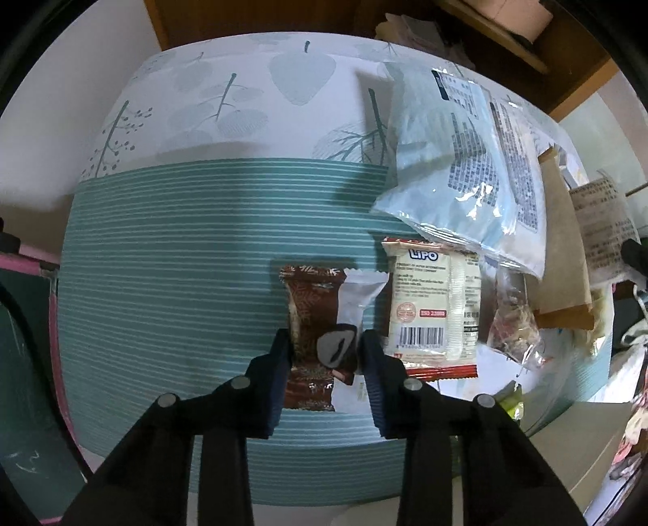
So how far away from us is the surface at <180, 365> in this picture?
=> I'd estimate 10.3 cm.
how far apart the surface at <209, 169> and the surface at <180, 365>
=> Around 10.6 cm, point to point.
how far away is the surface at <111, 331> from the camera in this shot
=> About 10.0 cm.
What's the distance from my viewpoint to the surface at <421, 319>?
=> It's roughly 10.6 cm from the lens.
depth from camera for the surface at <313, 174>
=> 12.5 cm or so.
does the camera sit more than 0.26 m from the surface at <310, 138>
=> No.
